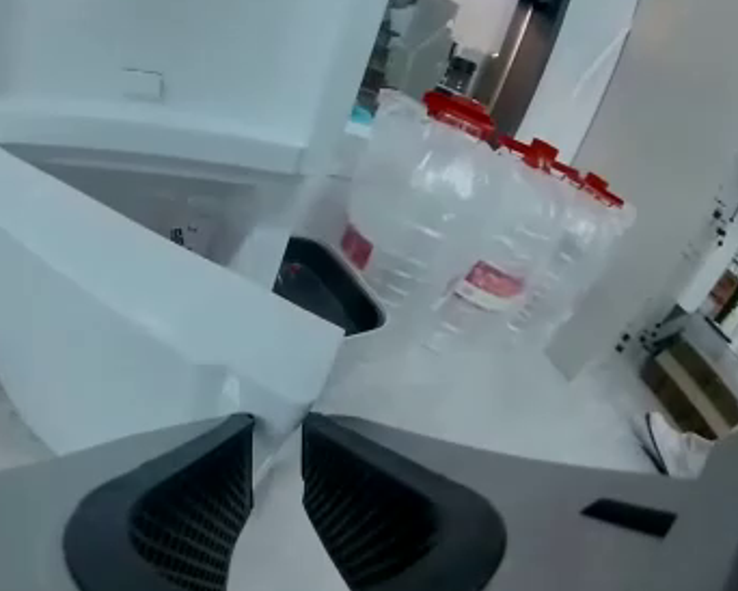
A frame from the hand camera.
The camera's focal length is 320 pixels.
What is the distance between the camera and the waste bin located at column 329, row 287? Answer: Around 23.1 inches.
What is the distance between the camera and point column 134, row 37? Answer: Around 5.1 inches.
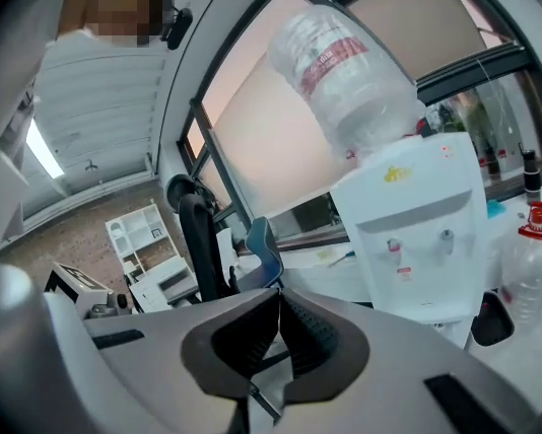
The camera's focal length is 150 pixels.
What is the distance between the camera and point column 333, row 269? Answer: Around 33.0 inches.
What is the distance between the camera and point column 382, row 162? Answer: Around 9.1 inches.
